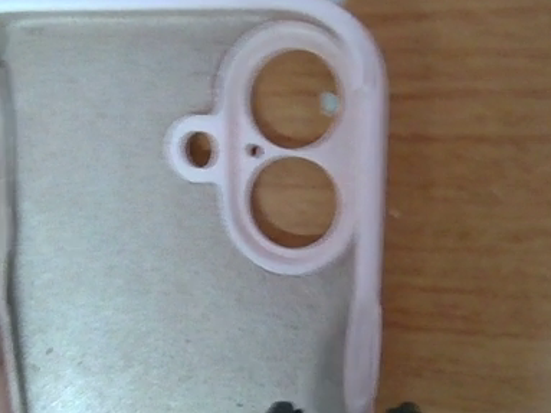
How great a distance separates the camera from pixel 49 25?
106 millimetres

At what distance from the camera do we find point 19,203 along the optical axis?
0.373ft

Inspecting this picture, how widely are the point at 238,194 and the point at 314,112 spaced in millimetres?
20

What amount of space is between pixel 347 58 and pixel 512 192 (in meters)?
0.036

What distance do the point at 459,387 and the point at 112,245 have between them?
0.071 meters

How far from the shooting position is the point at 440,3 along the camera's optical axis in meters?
0.089

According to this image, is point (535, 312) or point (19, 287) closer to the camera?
point (535, 312)

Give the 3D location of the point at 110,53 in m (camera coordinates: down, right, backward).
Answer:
(-0.027, -0.029, -0.104)

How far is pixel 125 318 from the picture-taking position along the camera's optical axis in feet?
0.370

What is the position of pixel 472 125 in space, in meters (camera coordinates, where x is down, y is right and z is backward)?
(-0.013, 0.033, -0.091)

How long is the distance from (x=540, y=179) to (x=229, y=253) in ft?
0.184

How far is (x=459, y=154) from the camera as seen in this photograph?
0.093m

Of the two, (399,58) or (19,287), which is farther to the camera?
(19,287)

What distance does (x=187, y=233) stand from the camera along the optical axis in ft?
0.349

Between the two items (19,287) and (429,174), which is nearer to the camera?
(429,174)

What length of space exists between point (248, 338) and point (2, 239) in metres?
0.052

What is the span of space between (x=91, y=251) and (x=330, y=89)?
5.5 centimetres

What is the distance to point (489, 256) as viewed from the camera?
0.094 meters

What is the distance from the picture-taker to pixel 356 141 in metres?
0.096

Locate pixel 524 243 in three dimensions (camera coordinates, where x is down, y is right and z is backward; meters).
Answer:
(0.006, 0.043, -0.092)

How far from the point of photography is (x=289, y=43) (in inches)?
3.76
